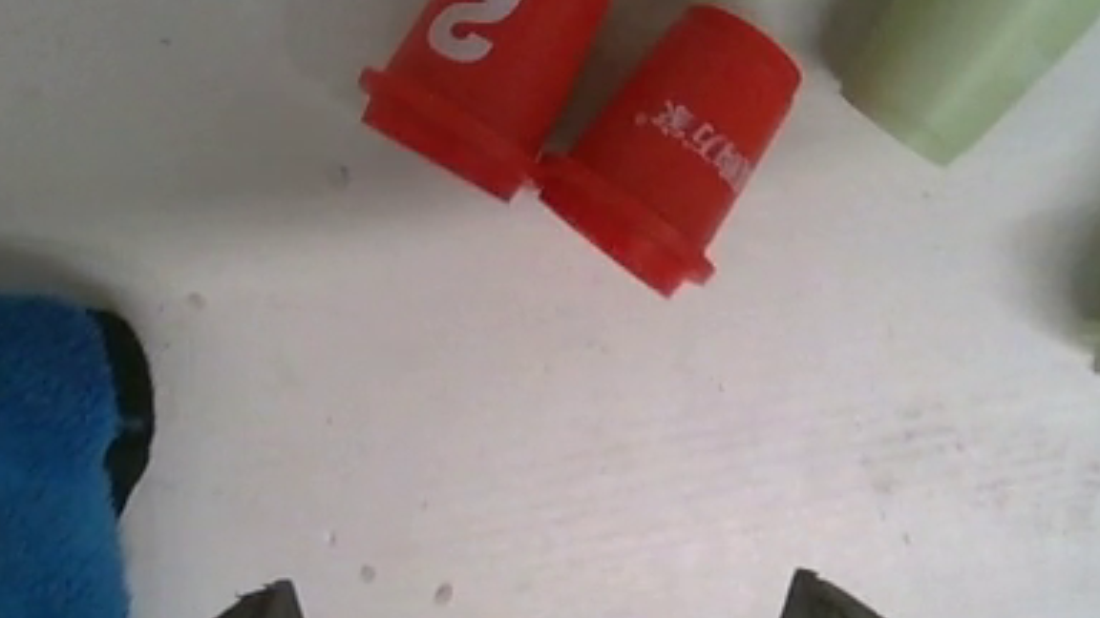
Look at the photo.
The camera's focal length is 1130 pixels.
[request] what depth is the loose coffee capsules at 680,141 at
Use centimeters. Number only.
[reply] 18.5
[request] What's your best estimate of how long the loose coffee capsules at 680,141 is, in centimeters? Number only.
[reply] 4.5
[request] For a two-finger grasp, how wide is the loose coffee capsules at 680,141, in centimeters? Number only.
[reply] 2.7
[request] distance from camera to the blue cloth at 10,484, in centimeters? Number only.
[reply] 21.1
